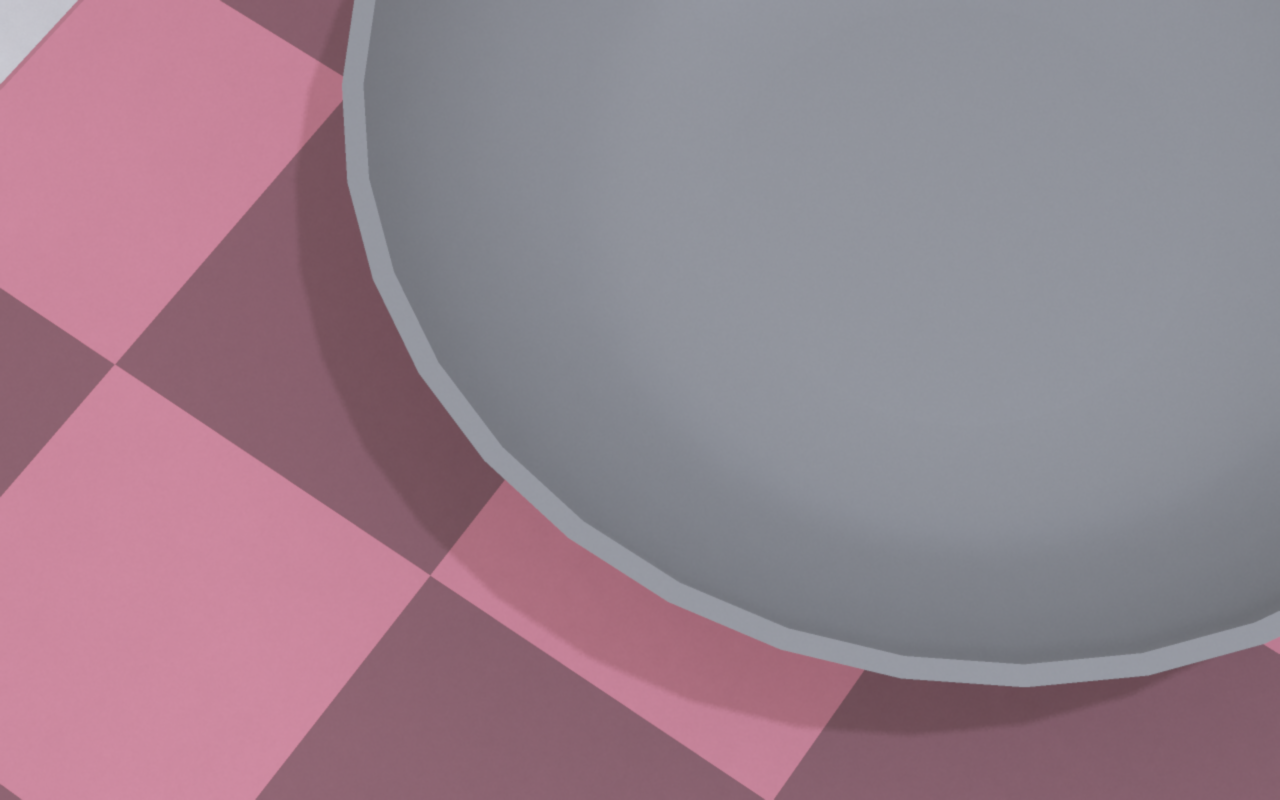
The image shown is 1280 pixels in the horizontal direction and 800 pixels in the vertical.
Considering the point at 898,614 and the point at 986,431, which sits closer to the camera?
the point at 898,614

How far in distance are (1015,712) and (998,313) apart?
0.201 ft

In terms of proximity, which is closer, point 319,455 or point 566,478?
point 566,478

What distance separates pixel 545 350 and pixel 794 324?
0.131ft

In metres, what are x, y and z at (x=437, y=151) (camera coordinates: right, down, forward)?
(-0.029, -0.036, 0.390)

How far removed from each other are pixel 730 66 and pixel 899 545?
86mm

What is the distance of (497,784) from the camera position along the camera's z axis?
0.38m

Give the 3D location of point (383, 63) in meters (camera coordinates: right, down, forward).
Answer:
(-0.036, -0.048, 0.382)

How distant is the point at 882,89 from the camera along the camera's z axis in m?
0.42

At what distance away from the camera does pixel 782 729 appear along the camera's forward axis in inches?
14.94

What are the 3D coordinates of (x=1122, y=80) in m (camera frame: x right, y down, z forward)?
(0.075, -0.050, 0.418)

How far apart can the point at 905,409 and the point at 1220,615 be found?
0.06m

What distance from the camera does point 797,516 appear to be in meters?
0.38

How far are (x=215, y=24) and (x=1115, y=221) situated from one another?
14.6cm

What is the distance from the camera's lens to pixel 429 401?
1.317 feet

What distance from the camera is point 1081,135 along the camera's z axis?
414 mm

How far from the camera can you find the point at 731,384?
397 mm

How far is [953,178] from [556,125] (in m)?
0.06

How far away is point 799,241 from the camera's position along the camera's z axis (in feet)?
1.34

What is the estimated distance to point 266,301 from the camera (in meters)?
0.41
